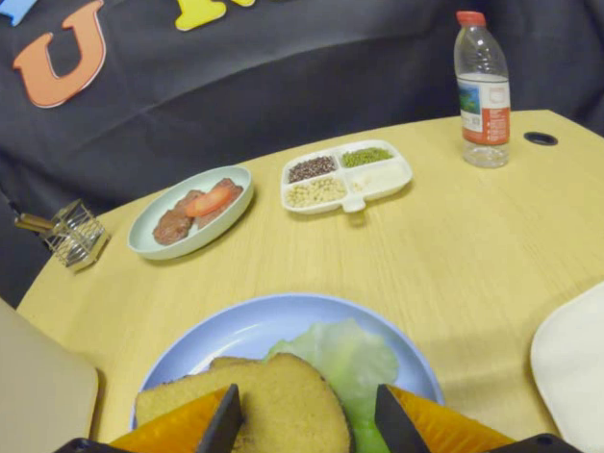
Input: What is the direct line distance between the surface at (x=224, y=126) and the leafy greens near (x=351, y=367)? [inches]
Output: Looks like 24.1 inches.
Input: need distance the surface at (x=292, y=201) to the blue plate near (x=191, y=343)
[inches]
Output: About 8.3 inches, straight-line.
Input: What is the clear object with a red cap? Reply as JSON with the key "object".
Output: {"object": "plastic bottle"}
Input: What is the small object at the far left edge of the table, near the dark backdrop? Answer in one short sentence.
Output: It is a small metal wire basket.
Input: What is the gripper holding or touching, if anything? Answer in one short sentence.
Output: The gripper appears to have a slice of bread between its fingers.
